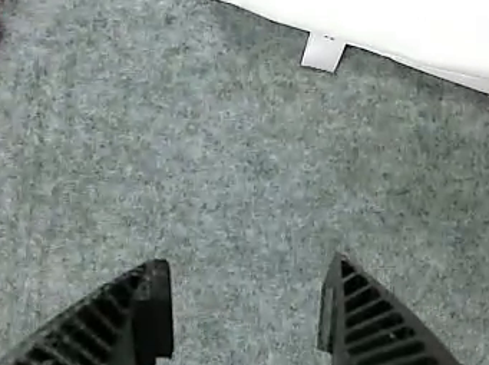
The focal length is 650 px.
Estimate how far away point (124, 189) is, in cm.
26.5
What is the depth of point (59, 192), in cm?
26.7
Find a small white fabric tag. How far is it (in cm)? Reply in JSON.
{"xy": [321, 55], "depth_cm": 26.1}
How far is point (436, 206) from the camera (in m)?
0.259
